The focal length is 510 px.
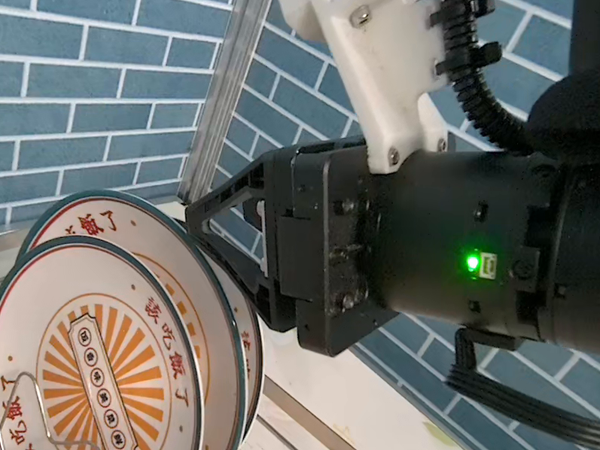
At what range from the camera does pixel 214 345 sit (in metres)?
0.276

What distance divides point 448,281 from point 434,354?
528 millimetres

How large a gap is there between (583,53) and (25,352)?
1.074 feet

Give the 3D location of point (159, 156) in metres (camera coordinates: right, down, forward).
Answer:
(-0.210, -0.090, 0.726)

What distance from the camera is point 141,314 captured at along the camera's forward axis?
28.9 cm

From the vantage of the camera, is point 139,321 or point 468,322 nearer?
point 468,322

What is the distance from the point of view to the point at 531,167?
15.2 cm

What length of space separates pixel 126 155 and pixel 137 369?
0.440 m

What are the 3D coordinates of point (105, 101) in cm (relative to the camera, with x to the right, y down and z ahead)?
(-23.9, -13.6, 59.9)

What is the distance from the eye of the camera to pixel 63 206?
0.309m

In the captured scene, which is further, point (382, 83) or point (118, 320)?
point (118, 320)

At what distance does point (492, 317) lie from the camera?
15.3 cm

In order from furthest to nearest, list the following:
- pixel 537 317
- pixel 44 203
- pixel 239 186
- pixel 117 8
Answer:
1. pixel 44 203
2. pixel 117 8
3. pixel 239 186
4. pixel 537 317

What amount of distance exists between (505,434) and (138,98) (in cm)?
59.1

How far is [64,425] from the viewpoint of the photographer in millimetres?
304

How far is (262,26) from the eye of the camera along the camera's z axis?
70.5cm

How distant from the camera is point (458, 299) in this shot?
157 mm

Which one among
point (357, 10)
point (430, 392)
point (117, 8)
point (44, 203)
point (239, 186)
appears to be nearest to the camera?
point (357, 10)

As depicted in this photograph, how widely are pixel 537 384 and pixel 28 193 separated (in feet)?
2.038

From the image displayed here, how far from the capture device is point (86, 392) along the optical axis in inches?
11.85

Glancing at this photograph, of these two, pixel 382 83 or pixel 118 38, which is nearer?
pixel 382 83

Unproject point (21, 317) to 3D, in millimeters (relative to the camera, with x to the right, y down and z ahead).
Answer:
(-185, 58, 309)

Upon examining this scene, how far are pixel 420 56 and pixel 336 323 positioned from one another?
86mm
